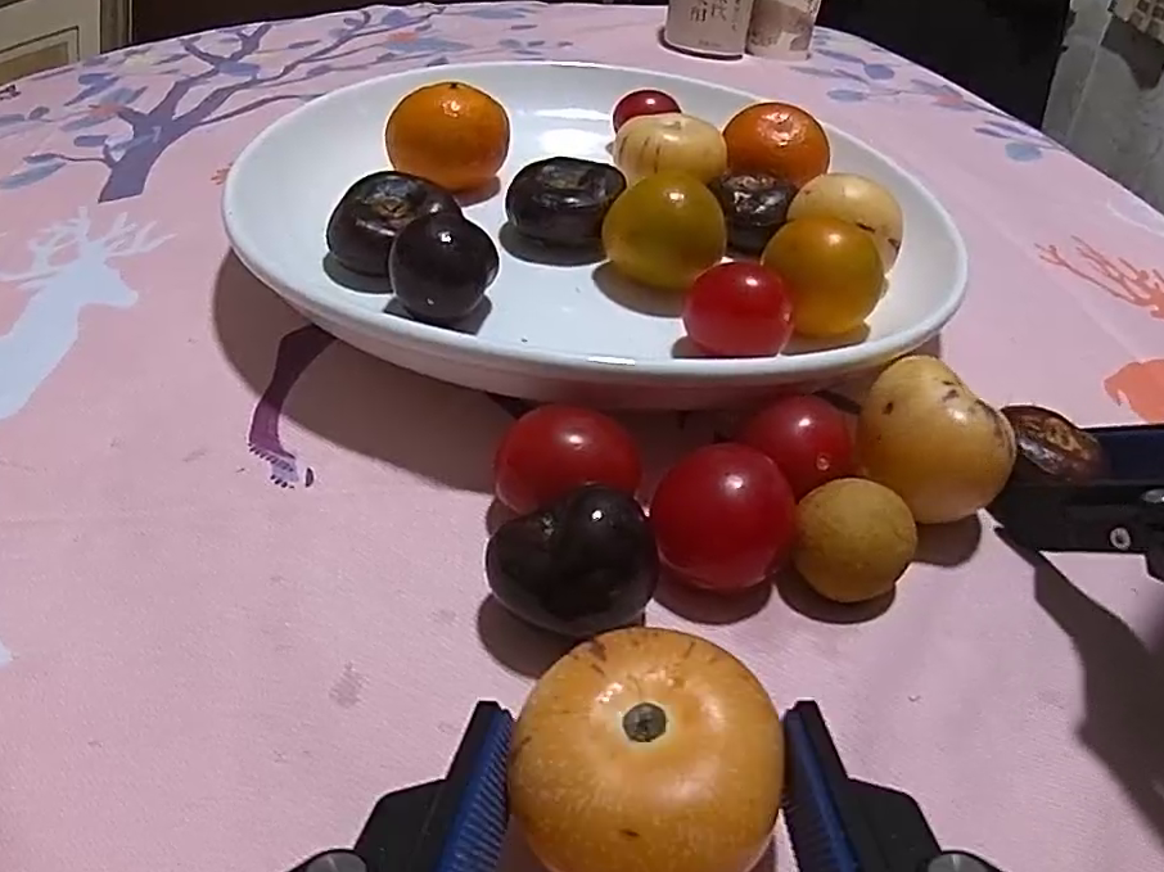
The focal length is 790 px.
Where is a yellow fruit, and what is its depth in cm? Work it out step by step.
Pixel: (858, 538)
Opposite edges: (850, 603), (861, 479)
Size in pixels = sqrt((861 - 850)^2 + (603 - 479)^2) = 124 px
Physical size: about 2.7 cm
Distance from the camera = focal length * physical size / size in pixels = 790 * 2.7 / 124 = 17.2 cm
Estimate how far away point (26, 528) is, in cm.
15.1
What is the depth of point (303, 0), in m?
1.014
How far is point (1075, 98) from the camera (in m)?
1.443
